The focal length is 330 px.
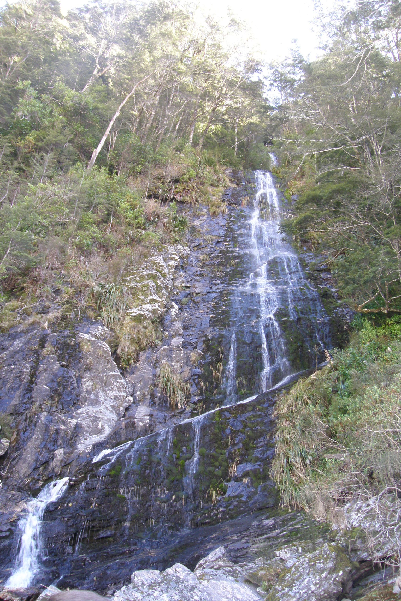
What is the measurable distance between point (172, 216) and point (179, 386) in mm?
7893

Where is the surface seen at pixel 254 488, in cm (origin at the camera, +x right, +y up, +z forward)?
(98, -339, 594)

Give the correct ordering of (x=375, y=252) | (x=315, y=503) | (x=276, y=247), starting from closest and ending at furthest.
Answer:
(x=315, y=503)
(x=375, y=252)
(x=276, y=247)

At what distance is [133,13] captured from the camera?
1742 centimetres

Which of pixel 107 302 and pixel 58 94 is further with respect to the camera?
pixel 58 94

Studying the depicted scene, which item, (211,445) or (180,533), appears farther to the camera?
(211,445)

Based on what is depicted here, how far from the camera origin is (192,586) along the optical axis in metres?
3.69

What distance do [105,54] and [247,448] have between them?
2090 cm

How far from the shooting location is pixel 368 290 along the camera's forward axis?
814 cm

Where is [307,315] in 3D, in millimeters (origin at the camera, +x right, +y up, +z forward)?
(3466, -494, 10672)

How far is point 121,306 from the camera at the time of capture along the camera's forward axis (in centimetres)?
927

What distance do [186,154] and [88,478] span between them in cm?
1561

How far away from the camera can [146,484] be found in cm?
601

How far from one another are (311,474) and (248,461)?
1.23m

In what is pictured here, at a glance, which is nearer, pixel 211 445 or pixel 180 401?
pixel 211 445

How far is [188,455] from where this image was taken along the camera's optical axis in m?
6.44

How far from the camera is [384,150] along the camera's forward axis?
9.02 meters

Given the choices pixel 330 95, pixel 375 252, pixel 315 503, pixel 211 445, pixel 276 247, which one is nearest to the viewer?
pixel 315 503

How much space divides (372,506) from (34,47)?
20.7 meters

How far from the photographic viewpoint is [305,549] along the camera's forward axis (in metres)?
4.09

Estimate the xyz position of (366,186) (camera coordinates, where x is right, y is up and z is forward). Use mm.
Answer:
(4337, 2991, 8641)

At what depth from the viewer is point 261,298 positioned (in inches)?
445

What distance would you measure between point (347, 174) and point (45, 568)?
36.1ft
